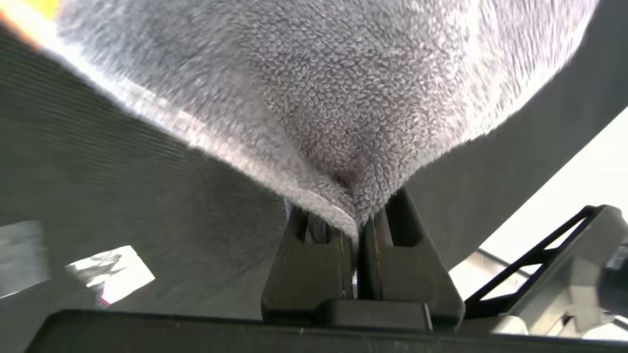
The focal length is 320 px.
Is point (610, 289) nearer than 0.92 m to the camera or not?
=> Yes.
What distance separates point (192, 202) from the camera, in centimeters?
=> Close to 14.4 cm.
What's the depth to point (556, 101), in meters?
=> Around 0.285 m.
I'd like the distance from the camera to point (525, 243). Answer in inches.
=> Roughly 13.9 in.
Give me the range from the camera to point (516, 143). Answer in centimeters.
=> I'd say 27.1 cm.
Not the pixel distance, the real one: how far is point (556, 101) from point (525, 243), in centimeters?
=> Approximately 16.0 cm.
